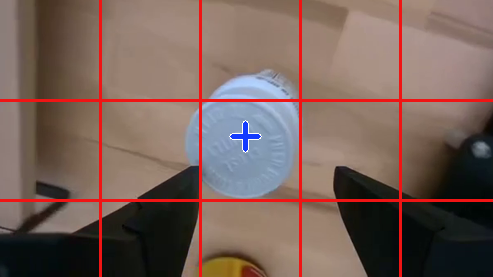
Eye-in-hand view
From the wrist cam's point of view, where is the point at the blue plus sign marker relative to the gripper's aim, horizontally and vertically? 11 mm left, 17 mm up
